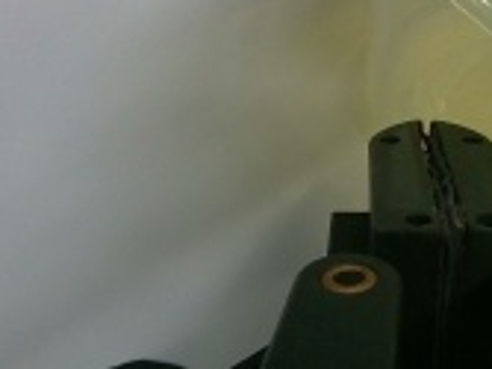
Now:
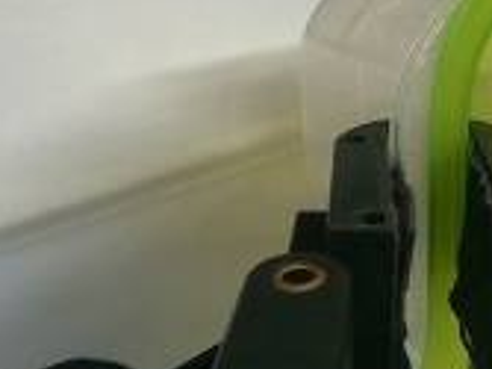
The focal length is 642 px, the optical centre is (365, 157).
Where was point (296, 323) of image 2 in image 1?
on the gripper
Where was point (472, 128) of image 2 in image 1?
moved
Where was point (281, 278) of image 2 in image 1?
on the gripper
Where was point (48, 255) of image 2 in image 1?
out of view
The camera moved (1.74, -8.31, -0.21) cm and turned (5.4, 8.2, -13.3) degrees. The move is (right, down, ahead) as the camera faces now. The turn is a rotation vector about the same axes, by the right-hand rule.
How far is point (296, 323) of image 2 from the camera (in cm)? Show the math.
Match in image 1: it moves with the camera, so can't triangulate
Depth ≈ 6.5 cm
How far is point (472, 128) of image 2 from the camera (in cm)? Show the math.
Match in image 1: it moved, so can't triangulate
Depth ≈ 10.8 cm
